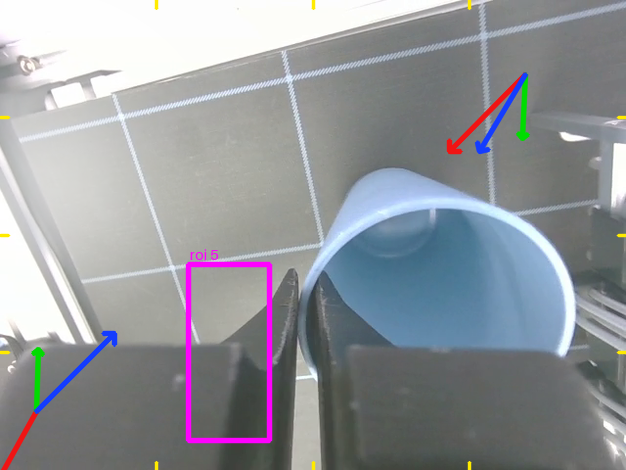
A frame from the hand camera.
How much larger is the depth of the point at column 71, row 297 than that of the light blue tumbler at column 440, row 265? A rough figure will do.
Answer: Approx. 3 inches
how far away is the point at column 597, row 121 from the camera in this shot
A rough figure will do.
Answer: Approx. 6 inches
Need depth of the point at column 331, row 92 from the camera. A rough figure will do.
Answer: Approx. 9 inches
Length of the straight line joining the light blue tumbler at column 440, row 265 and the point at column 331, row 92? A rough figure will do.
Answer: Approx. 5 inches
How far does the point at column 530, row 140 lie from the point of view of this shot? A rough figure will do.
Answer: Approx. 9 inches
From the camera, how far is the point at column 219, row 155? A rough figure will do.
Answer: Approx. 9 inches
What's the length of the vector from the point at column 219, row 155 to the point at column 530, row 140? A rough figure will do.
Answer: Approx. 7 inches
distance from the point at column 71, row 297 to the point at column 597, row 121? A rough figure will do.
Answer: Approx. 14 inches
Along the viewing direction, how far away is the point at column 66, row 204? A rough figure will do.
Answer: Approx. 10 inches
